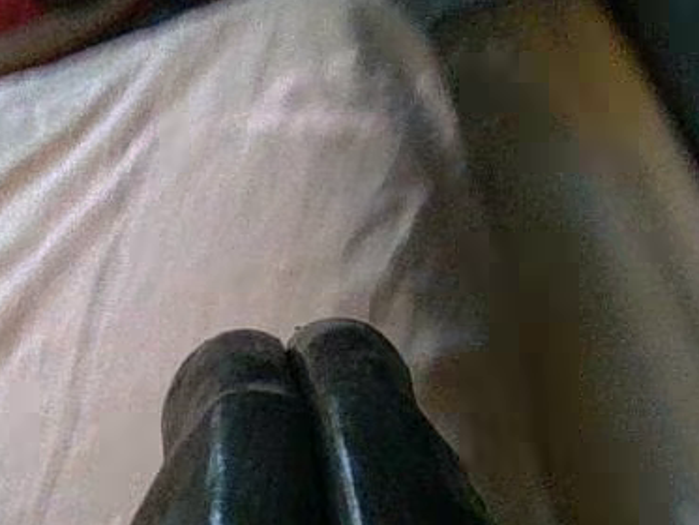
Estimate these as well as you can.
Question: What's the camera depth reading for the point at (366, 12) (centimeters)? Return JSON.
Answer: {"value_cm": 44.3}

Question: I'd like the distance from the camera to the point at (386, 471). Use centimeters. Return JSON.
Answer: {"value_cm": 6.4}

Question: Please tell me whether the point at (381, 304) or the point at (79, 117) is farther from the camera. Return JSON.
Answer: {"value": "point at (79, 117)"}

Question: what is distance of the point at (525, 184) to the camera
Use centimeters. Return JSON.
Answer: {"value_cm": 49.8}

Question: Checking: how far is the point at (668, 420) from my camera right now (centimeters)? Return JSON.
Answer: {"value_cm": 38.7}

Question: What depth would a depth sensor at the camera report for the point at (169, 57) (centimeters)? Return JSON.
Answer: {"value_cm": 46.1}

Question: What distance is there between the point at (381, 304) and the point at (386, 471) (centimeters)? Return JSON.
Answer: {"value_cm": 24.0}

